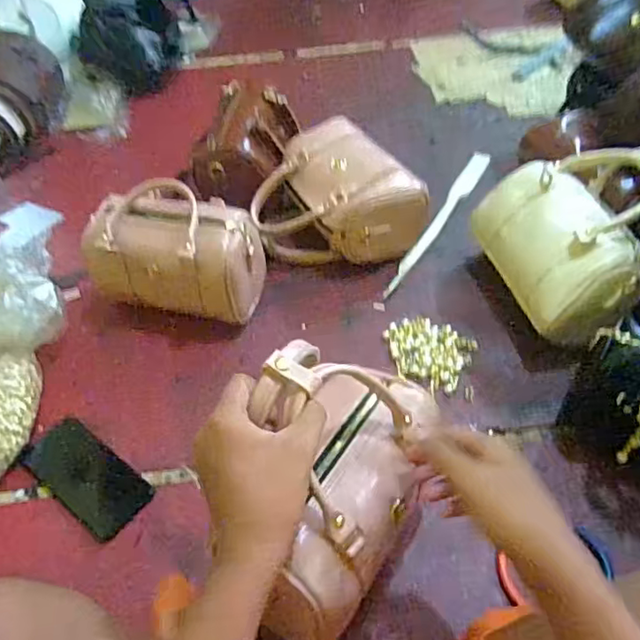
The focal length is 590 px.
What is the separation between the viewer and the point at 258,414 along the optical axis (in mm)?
426

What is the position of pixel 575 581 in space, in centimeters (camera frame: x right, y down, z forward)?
(16.0, 16.3, 37.0)

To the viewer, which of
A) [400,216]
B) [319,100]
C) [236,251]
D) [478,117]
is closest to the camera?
[236,251]

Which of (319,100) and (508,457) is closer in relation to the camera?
(508,457)

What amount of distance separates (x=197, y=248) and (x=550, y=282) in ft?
1.453

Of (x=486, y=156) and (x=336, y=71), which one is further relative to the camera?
(x=336, y=71)

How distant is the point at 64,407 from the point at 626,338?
0.692 meters

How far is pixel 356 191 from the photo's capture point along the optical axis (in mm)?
876

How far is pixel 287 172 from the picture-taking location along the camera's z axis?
0.936 metres

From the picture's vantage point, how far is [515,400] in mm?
741

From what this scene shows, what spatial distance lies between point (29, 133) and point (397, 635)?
3.618 feet

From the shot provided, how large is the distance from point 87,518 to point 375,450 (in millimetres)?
388

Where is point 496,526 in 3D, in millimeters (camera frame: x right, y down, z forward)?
(119, 139, 399)

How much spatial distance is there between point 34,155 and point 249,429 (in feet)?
3.298

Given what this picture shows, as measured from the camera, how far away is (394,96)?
1.283 meters

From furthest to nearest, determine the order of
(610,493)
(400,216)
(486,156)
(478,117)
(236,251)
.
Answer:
1. (478,117)
2. (486,156)
3. (400,216)
4. (236,251)
5. (610,493)

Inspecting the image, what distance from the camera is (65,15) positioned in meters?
1.367

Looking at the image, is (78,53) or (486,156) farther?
(78,53)

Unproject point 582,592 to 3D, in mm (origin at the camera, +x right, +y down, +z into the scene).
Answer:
(162, 169, 367)

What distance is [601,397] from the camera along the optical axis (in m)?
0.658

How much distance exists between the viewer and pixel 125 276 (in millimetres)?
794

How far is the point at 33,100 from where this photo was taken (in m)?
1.186

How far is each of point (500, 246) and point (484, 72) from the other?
0.671 m
